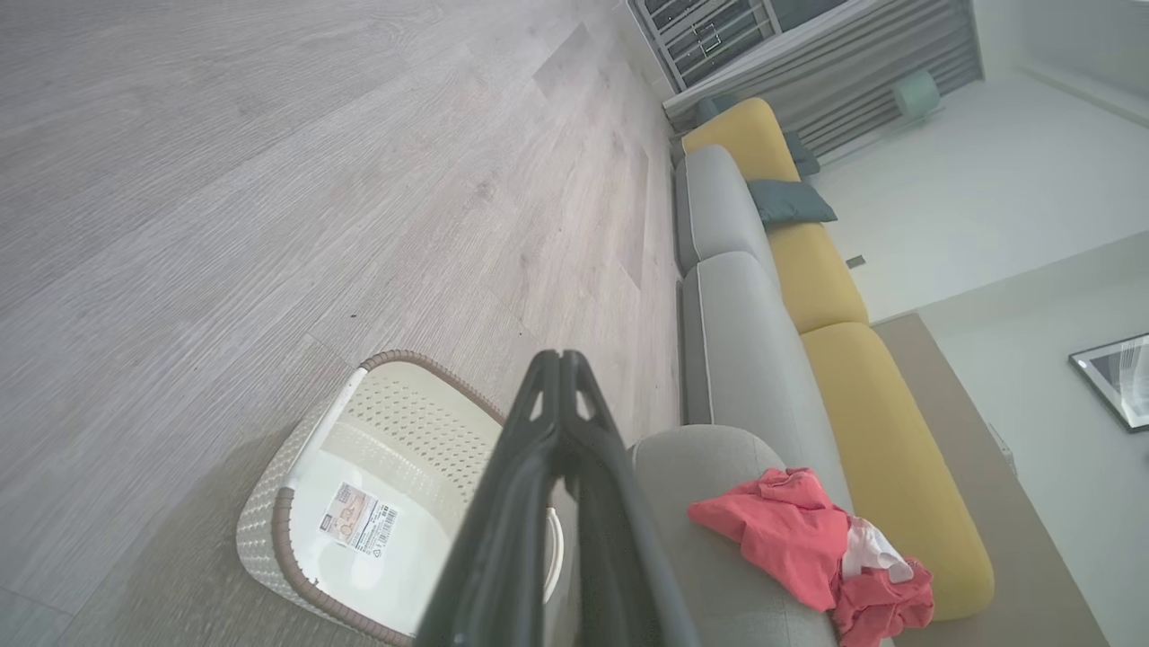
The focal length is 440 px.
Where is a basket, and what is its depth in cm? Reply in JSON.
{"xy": [353, 513], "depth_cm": 48.1}
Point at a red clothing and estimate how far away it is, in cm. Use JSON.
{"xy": [779, 515], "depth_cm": 59.0}
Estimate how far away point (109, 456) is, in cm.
34.6
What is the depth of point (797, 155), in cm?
346.5
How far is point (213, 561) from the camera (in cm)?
37.6
